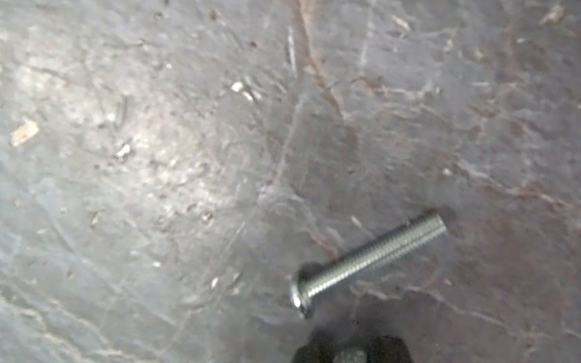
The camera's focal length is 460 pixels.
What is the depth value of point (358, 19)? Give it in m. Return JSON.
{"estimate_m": 0.083}
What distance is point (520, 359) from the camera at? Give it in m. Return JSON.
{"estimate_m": 0.102}
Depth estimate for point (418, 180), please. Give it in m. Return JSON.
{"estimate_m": 0.091}
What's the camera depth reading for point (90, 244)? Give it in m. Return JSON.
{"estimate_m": 0.104}
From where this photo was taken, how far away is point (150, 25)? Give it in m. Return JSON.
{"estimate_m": 0.088}
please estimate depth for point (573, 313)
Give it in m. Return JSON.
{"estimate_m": 0.097}
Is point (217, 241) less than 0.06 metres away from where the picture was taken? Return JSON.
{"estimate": false}
